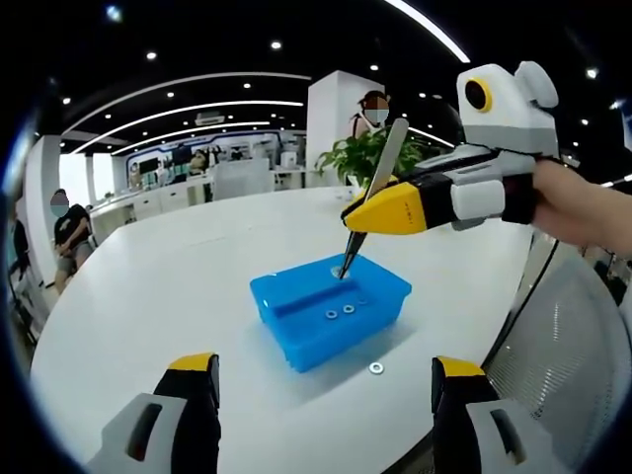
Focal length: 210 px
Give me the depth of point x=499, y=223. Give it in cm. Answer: 81.9 centimeters
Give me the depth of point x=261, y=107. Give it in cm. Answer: 374.5 centimeters
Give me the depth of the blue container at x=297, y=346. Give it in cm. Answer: 16.7 centimeters
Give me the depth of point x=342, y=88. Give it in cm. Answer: 228.8 centimeters
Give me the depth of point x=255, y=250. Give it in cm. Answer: 44.7 centimeters
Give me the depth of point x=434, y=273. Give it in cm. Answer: 37.8 centimeters
